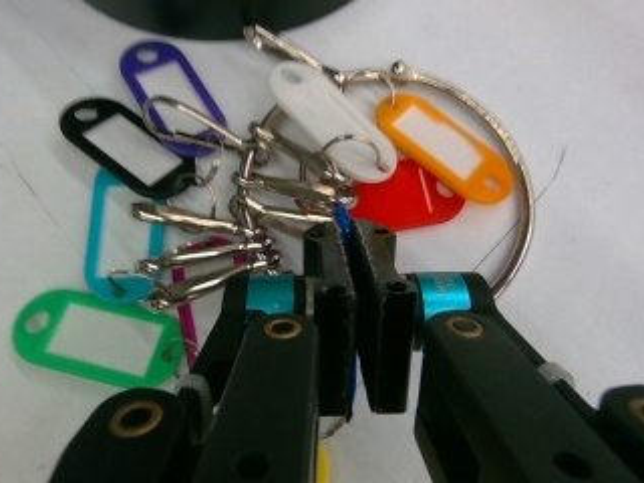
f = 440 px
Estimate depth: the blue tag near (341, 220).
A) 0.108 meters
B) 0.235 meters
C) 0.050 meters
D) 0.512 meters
A)
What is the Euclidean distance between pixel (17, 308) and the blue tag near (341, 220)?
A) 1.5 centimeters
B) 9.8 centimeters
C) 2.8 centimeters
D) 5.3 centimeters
B)
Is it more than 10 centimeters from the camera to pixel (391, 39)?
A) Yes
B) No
A)
